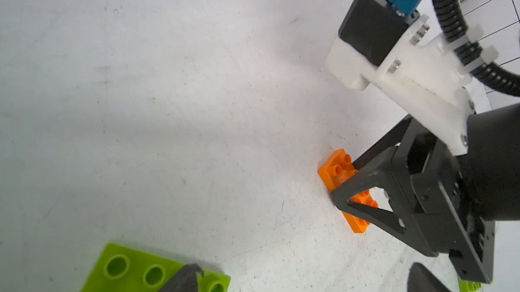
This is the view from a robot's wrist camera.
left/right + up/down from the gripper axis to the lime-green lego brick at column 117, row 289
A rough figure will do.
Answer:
Left by 0.07 meters; down by 0.02 meters.
